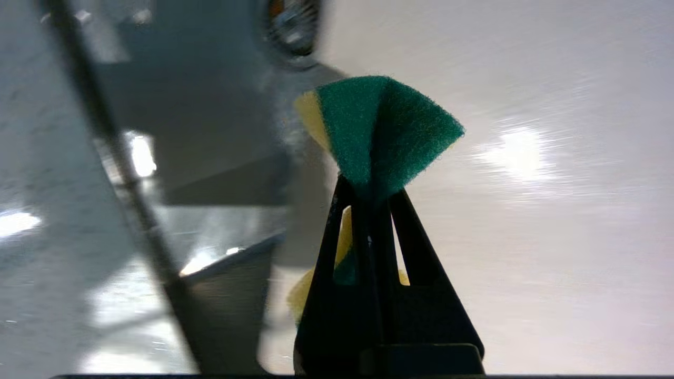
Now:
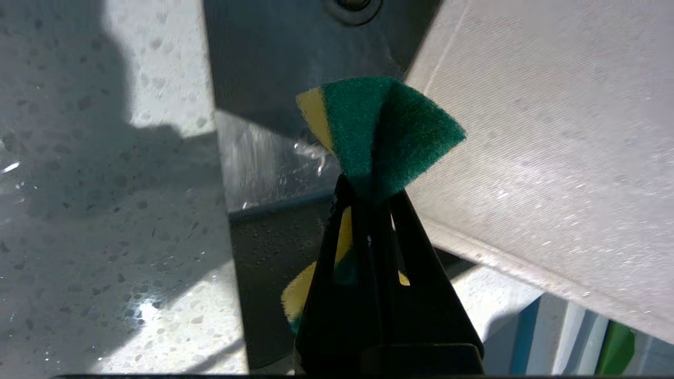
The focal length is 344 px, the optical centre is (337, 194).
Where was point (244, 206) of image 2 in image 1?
[230, 252]
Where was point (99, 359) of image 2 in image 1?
out of view
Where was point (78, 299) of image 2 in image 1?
out of view
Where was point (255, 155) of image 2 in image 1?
[231, 207]
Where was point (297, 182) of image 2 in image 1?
[276, 221]
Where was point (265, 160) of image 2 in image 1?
[242, 209]
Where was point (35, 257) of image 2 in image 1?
out of view
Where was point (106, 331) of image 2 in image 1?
out of view
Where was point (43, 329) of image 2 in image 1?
out of view
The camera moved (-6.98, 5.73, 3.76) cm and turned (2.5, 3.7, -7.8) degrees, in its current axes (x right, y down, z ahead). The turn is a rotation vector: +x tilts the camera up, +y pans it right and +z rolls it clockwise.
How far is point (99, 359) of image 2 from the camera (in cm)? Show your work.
Match in image 1: out of view, so can't triangulate
Depth by eye ≈ 12.2 cm
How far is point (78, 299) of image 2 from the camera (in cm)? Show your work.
Match in image 1: out of view, so can't triangulate
Depth by eye ≈ 11.4 cm
